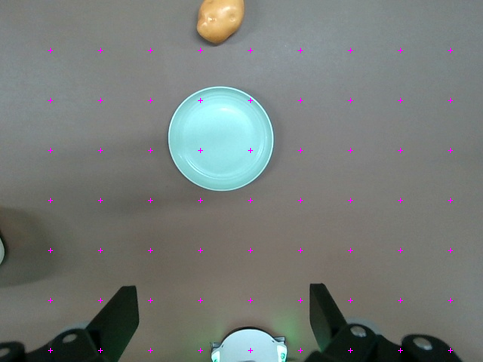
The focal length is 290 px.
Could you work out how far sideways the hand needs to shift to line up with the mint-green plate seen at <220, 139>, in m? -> From here, 0.039 metres left.
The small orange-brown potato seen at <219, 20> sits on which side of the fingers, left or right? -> The small orange-brown potato seen at <219, 20>? left.
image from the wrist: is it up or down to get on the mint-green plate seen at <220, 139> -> Head up to aim at the mint-green plate seen at <220, 139>.
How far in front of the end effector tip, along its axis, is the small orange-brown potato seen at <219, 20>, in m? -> 0.345 metres.
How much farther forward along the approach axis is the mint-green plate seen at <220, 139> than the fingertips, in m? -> I'd say 0.420 metres.
